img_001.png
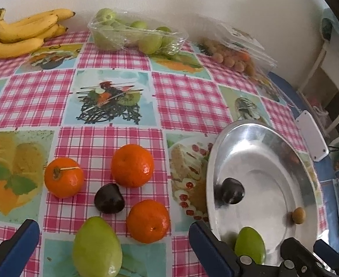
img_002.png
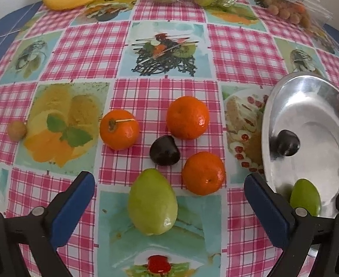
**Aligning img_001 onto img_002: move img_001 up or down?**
up

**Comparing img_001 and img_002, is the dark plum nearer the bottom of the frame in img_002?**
no

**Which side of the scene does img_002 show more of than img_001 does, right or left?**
left

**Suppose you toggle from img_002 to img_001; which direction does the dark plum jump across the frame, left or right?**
left

